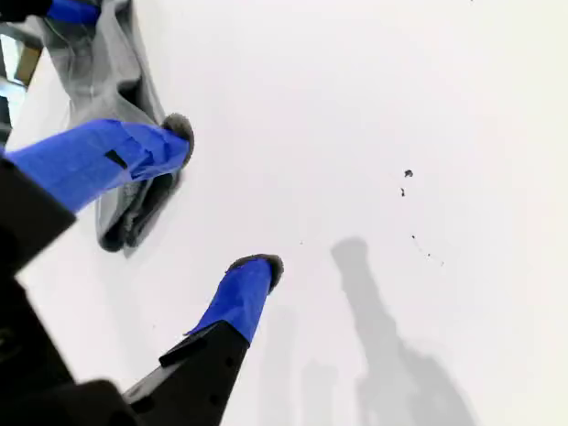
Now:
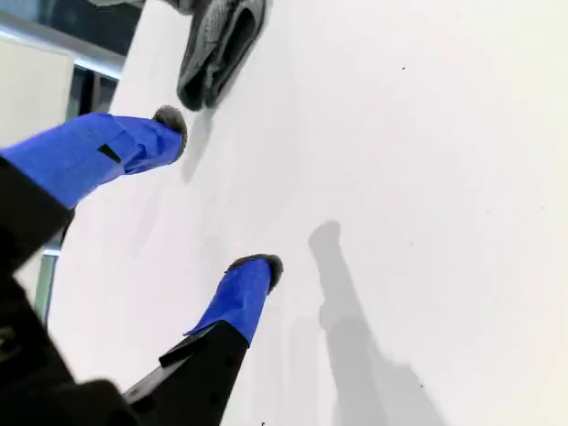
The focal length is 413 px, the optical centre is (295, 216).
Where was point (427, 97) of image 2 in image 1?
[324, 270]
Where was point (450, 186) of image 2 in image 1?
[351, 333]
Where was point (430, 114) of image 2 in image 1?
[328, 282]
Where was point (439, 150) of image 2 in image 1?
[340, 308]
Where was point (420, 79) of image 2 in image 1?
[317, 257]
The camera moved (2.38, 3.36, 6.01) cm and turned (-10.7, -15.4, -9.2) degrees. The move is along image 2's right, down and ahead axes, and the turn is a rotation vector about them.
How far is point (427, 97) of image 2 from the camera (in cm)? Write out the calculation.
In image 1: (324, 270)
Lens distortion: small
Corrected for the turn = (324, 270) rotated by (10.7, 15.4, 9.2) degrees = (436, 207)
Disparity in y = 207 - 97 = 110 px
Pixels from centre = 207 - 216 = -9 px
Depth = (focal length * move down - pixels from centre * move ahead) / disparity = (413 * 3.36 - (-9) * 6.01) / 110 = (1387.68 - (-54.09)) / 110 = 1441.77 / 110 = 13.1 cm
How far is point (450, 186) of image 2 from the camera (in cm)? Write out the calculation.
In image 1: (351, 333)
Lens distortion: small
Corrected for the turn = (351, 333) rotated by (10.7, 15.4, 9.2) degrees = (452, 275)
Disparity in y = 275 - 186 = 89 px
Pixels from centre = 275 - 216 = 59 px
Depth = (focal length * move down - pixels from centre * move ahead) / disparity = (413 * 3.36 - 59 * 6.01) / 89 = (1387.68 - 354.59) / 89 = 1033.09 / 89 = 11.6 cm
